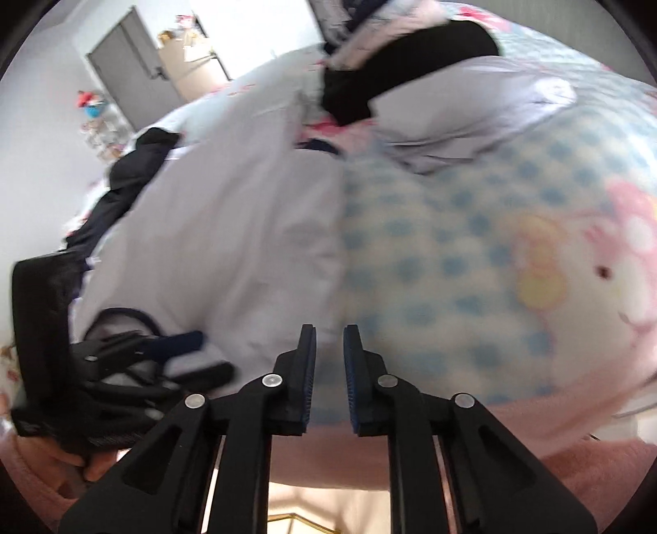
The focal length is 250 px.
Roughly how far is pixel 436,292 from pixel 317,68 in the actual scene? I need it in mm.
772mm
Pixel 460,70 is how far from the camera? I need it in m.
0.17m
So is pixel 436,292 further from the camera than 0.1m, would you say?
yep
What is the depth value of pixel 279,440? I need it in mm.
119mm
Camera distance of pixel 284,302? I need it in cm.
16cm
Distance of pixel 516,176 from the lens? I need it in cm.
13cm
